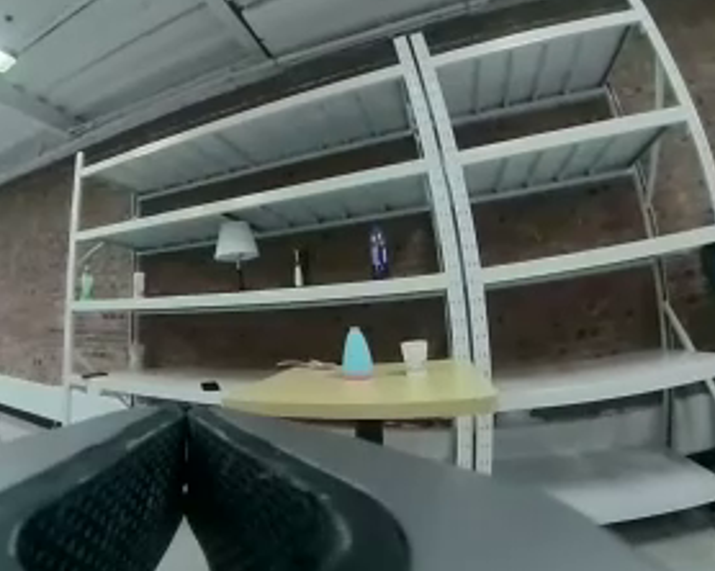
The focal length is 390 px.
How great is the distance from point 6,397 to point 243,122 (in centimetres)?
328.3

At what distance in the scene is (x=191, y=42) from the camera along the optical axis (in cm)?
220.2

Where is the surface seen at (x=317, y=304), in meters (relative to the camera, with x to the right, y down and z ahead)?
(-0.209, 0.106, 2.162)

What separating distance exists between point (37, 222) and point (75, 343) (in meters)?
1.302

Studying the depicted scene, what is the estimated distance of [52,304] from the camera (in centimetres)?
254.9

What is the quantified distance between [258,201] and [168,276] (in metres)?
1.175

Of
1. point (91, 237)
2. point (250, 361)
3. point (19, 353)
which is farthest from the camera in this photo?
point (19, 353)

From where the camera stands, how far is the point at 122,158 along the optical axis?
5.787ft

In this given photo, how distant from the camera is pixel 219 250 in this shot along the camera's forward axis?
1.739 metres

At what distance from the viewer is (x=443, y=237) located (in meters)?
1.435

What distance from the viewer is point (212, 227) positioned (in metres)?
1.930

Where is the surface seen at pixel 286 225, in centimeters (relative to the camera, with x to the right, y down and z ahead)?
(-37.8, -33.1, 214.5)

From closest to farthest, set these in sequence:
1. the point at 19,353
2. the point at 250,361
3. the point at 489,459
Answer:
the point at 489,459
the point at 250,361
the point at 19,353

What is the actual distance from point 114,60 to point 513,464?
11.338 feet

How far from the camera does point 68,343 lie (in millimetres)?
1739

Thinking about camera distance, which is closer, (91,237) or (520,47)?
(520,47)

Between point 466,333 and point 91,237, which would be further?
point 91,237

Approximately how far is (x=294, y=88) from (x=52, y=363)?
9.353 ft

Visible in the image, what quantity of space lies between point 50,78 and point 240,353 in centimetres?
258.0

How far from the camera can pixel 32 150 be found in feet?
9.221

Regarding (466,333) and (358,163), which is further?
(358,163)

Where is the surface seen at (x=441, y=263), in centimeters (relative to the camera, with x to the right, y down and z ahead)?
(40.2, -9.9, 199.3)

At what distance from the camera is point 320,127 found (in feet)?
6.184
